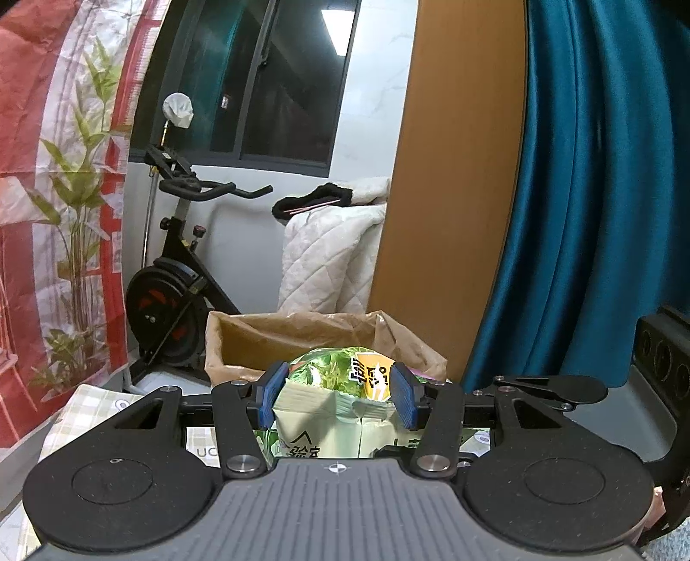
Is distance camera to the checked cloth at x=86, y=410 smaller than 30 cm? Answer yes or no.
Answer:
No.
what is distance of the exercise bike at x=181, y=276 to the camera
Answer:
Estimated at 122.4 cm.
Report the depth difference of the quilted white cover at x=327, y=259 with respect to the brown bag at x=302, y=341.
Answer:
by 40.9 cm
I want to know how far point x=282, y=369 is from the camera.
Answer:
The depth is 12.9 cm.
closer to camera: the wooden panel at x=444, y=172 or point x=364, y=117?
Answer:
Closer: the wooden panel at x=444, y=172
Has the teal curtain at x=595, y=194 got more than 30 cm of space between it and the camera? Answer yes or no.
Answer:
Yes.
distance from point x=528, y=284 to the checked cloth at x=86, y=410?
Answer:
It's about 101.8 cm.
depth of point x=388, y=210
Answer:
Around 75.5 cm.
